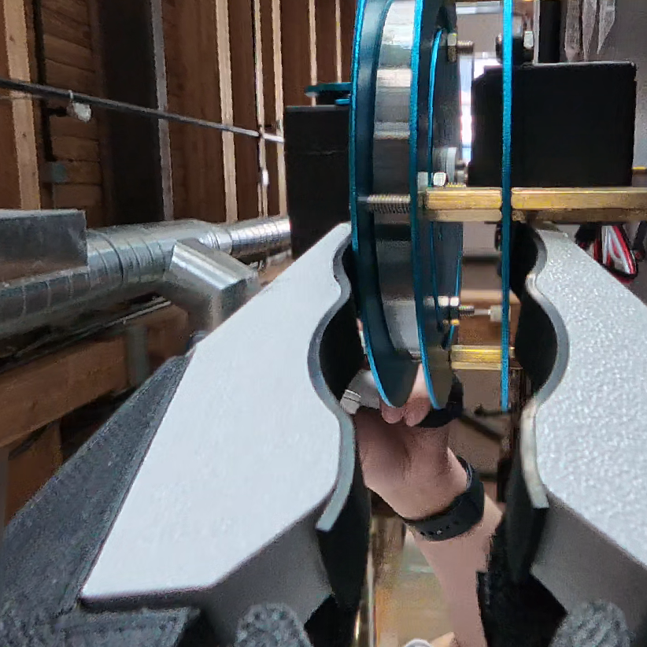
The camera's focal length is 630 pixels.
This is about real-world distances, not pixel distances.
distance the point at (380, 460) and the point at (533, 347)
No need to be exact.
32 centimeters

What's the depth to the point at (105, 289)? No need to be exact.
288 centimeters

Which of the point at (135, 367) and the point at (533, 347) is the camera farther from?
the point at (135, 367)

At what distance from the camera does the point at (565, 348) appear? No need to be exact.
9 centimeters

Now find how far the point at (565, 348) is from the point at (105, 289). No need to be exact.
293 centimeters

